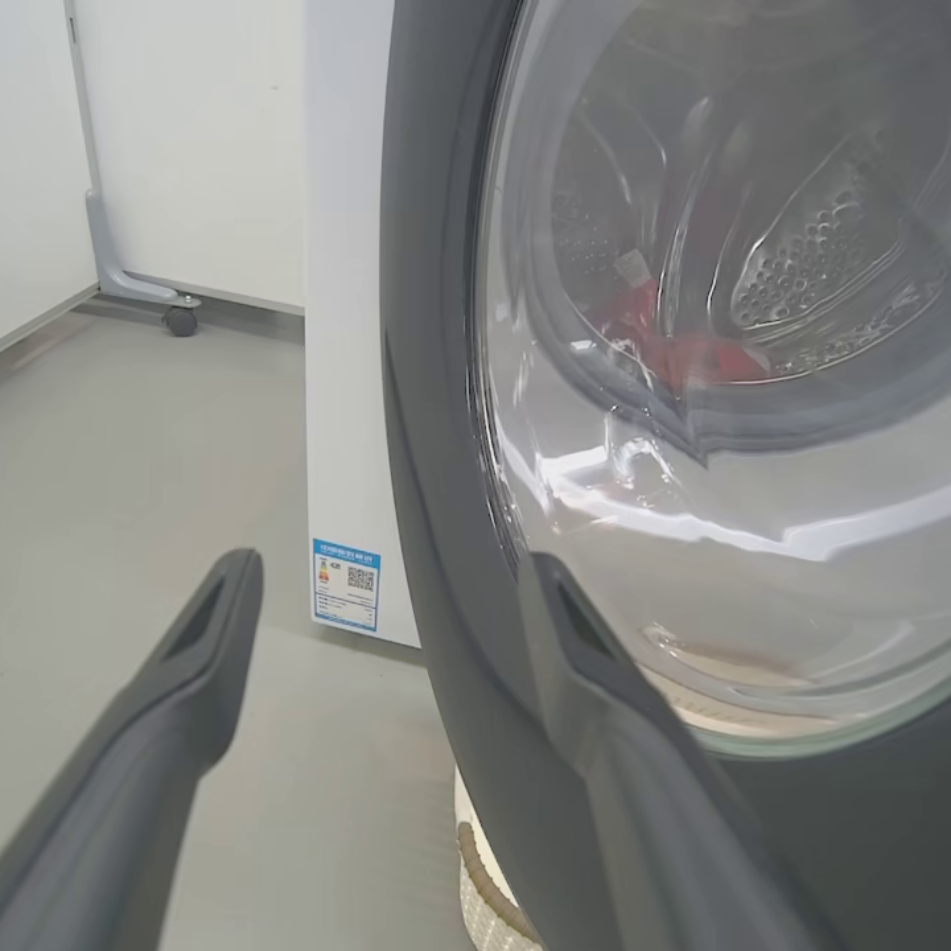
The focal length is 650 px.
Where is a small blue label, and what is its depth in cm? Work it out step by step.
Position in the image: (346, 584)
Edges: (314, 585), (378, 588)
Apparent span = √((378 − 314)² + (588 − 585)²) = 64 px
Real span ≈ 6.1 cm
Depth = focal length × real span ÷ apparent span = 650 × 6.1 ÷ 64 = 62.0 cm
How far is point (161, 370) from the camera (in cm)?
103.1
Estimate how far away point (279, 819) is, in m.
0.50
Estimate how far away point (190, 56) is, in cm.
89.0
